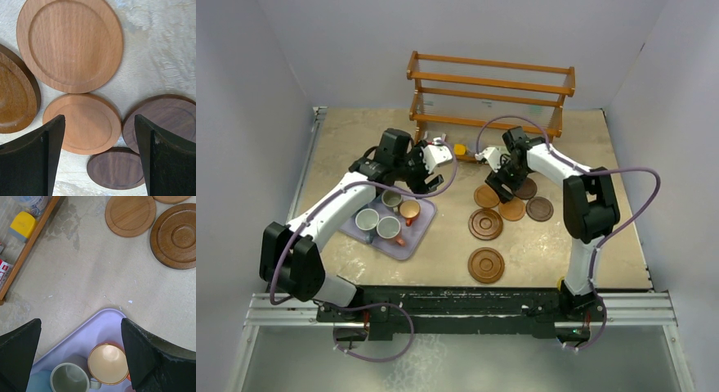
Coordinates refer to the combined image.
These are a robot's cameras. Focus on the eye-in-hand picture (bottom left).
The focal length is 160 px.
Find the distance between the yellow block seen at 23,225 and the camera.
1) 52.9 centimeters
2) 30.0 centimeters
2
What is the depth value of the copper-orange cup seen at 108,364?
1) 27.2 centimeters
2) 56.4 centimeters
1
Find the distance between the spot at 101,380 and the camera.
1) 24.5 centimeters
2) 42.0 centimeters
1
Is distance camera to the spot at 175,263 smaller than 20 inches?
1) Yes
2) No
1
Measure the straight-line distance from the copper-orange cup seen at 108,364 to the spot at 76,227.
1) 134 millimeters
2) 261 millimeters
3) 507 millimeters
2
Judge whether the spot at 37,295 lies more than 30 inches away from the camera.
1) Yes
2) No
2
